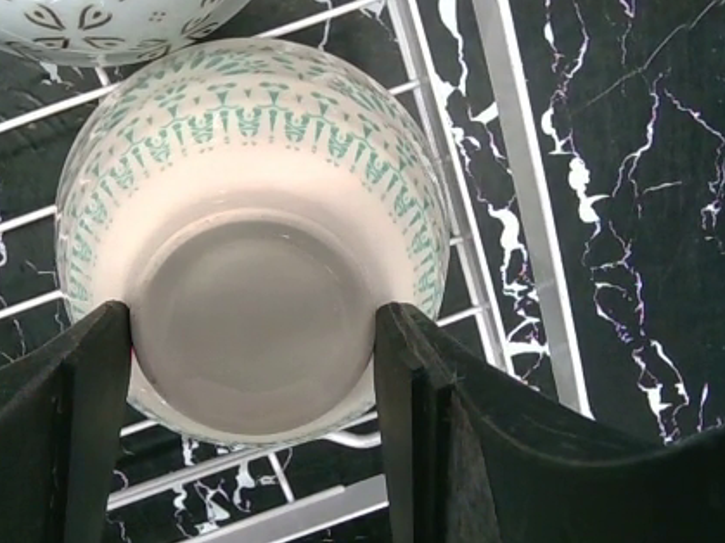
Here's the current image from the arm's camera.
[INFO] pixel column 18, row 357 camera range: 9.7 inches
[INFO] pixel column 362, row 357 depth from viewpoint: 5.8 inches
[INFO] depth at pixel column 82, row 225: 5.7 inches
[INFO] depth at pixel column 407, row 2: 9.1 inches
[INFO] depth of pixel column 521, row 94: 9.8 inches
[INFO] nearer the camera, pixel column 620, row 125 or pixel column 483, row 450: pixel column 483, row 450
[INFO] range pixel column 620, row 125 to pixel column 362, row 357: 6.9 inches
